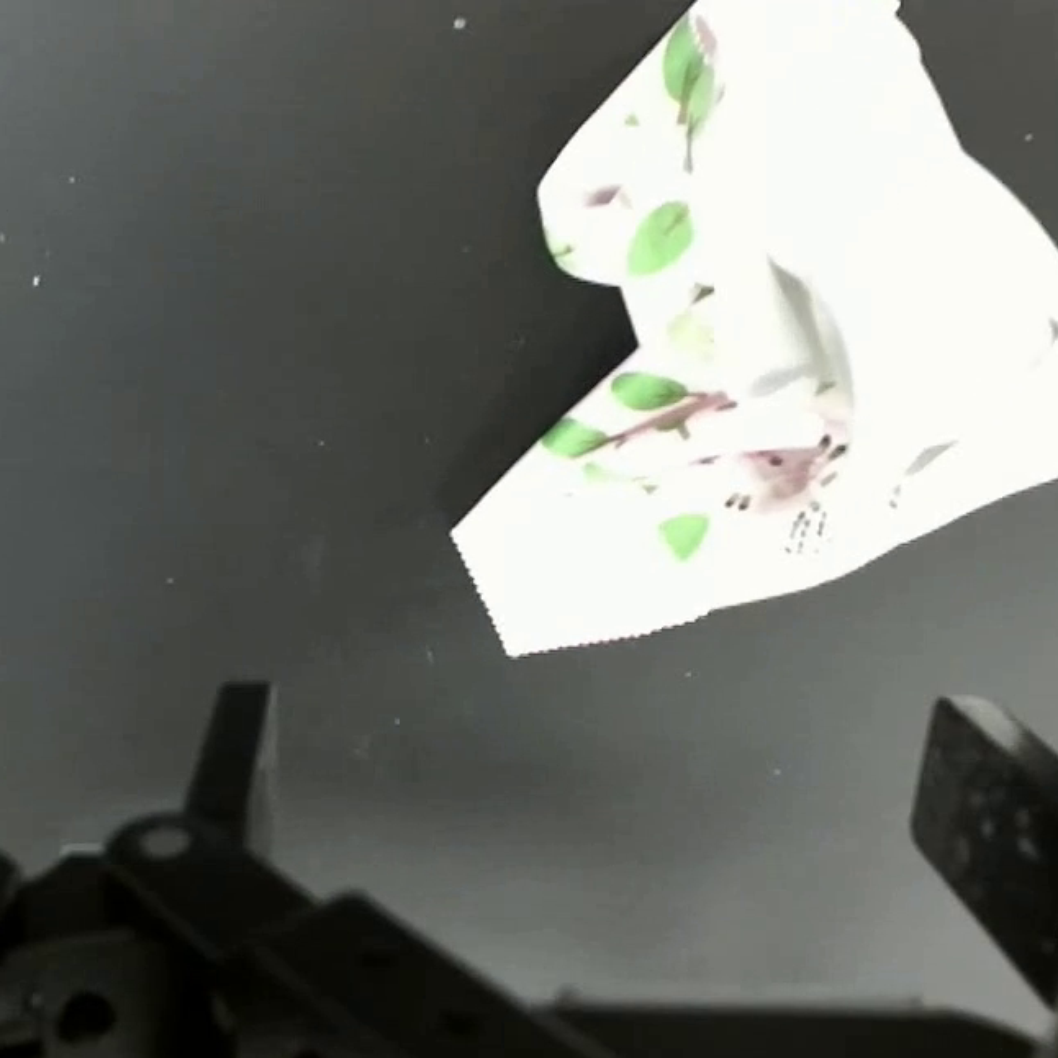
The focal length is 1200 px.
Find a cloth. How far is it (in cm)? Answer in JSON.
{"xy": [865, 382], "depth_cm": 22.0}
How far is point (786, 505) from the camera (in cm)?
28.1
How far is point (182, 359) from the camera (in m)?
0.322
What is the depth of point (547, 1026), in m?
0.085
